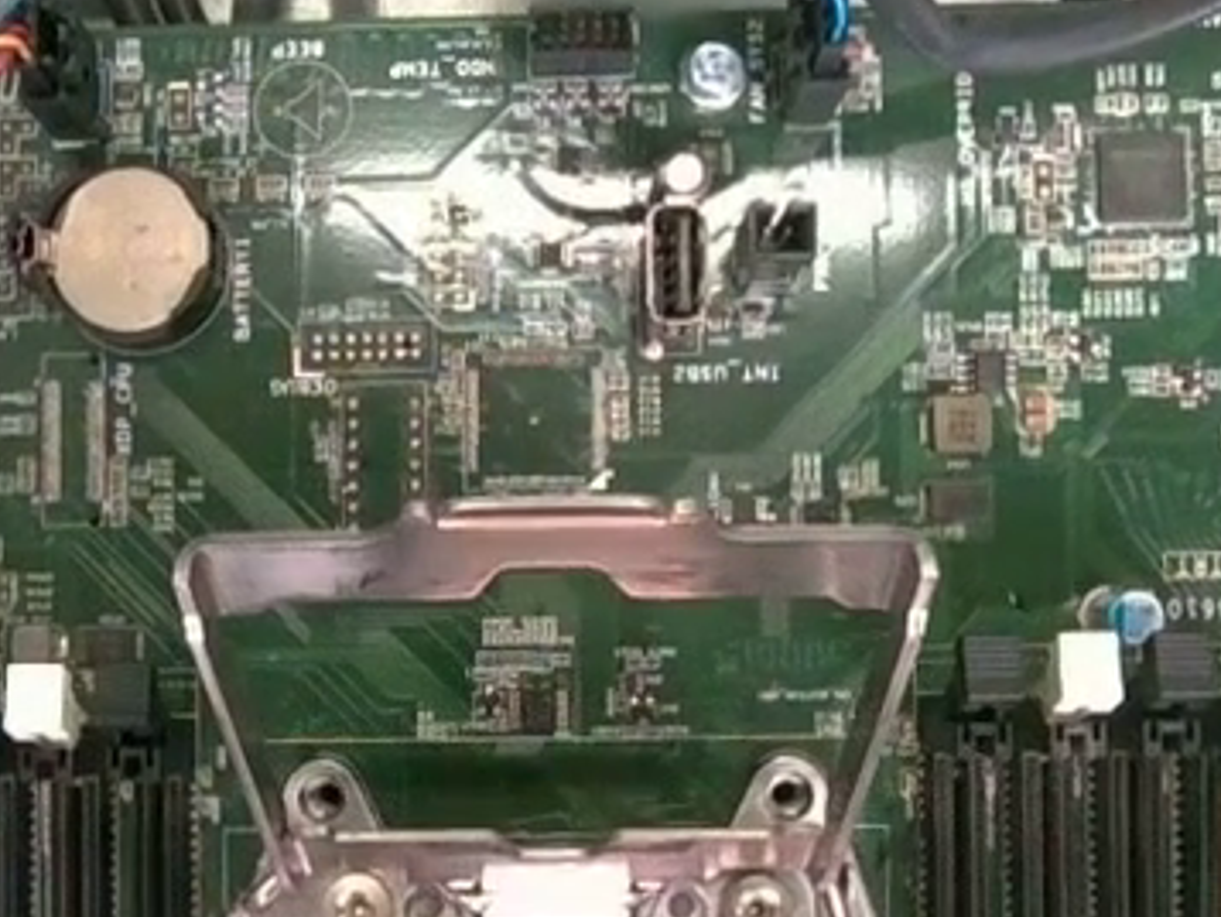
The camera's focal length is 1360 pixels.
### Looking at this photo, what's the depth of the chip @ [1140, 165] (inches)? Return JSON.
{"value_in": 6}

